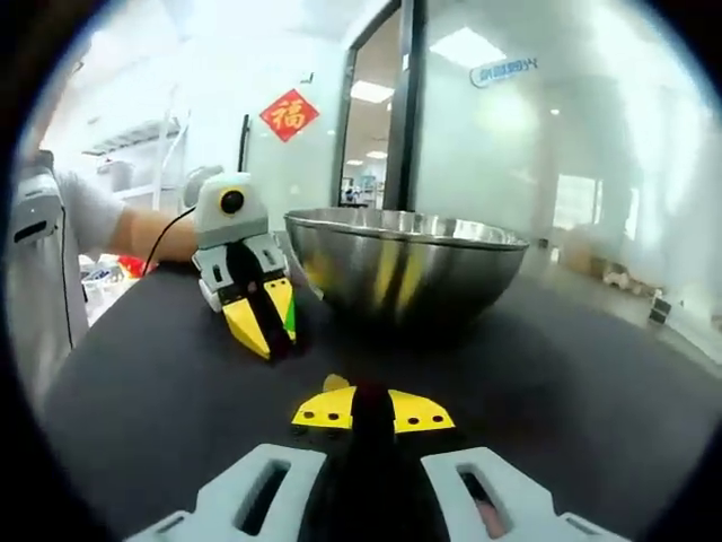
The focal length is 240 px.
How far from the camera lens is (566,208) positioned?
1.162 feet

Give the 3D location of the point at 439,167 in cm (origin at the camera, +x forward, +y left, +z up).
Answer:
(69.5, -22.0, 35.5)

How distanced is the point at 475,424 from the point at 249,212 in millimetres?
239

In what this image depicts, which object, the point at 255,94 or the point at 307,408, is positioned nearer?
the point at 307,408

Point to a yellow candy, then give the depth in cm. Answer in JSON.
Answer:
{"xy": [336, 383], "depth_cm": 12.6}

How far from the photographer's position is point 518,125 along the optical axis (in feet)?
1.335

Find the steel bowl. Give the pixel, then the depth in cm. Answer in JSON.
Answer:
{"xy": [405, 267], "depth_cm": 11.4}

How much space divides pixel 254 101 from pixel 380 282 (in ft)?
6.529

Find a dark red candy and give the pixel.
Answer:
[371, 398]

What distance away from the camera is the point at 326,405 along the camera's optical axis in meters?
0.086

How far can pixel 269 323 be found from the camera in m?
0.180

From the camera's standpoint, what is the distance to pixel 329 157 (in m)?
1.602

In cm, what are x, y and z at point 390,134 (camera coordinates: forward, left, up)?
(83.1, -7.7, 56.7)

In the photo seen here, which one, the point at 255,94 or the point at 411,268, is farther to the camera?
the point at 255,94

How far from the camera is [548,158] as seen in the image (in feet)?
1.192

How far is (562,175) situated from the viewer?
345 millimetres

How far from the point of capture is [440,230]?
0.848 feet

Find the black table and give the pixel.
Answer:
(588, 373)

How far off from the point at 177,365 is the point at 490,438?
7.59 inches

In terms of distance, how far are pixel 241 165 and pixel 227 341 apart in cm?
176.0

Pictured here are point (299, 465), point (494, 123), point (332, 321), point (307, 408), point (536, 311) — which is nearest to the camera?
point (299, 465)
